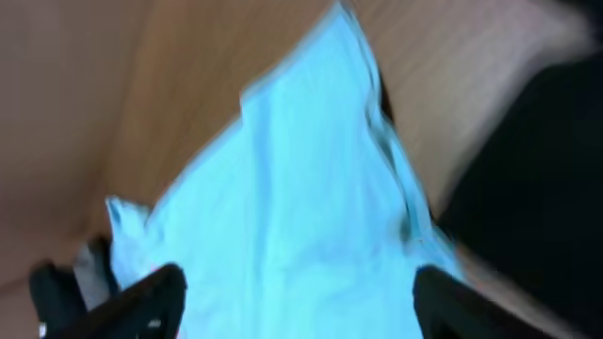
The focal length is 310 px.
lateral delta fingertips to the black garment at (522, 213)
right: 108 millimeters

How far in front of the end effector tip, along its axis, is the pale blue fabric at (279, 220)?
~153 millimeters

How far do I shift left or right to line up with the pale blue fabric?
left: 18 millimeters

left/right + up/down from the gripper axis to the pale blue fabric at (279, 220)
left: 18 millimeters; down: 82 millimeters

